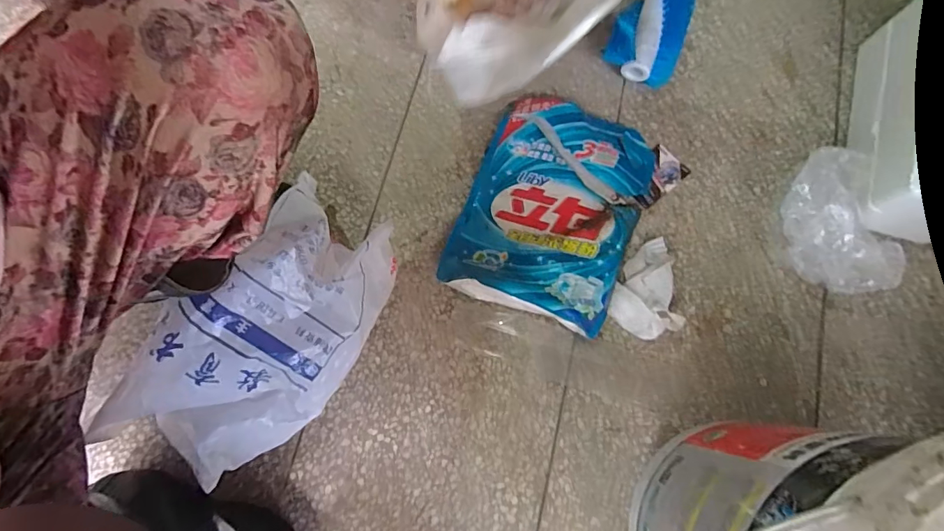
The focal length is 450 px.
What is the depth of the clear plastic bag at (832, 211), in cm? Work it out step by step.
Endpoints: (842, 147), (842, 294)
True size: about 17.5 cm
Size in the image = 294 - 147 = 147 px
Distance from the camera = focal length * true size / size in the image = 450 * 17.5 / 147 = 53.6 cm
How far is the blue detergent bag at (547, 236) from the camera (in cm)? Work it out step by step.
Endpoints: (576, 103), (505, 306)
True size: about 27.3 cm
Size in the image = sqrt((576 - 505)^2 + (306 - 103)^2) = 215 px
Distance from the camera = focal length * true size / size in the image = 450 * 27.3 / 215 = 57.1 cm
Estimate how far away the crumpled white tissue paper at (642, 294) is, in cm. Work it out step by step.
Endpoints: (648, 241), (648, 341)
True size: about 12.3 cm
Size in the image = 341 - 241 = 100 px
Distance from the camera = focal length * true size / size in the image = 450 * 12.3 / 100 = 55.4 cm
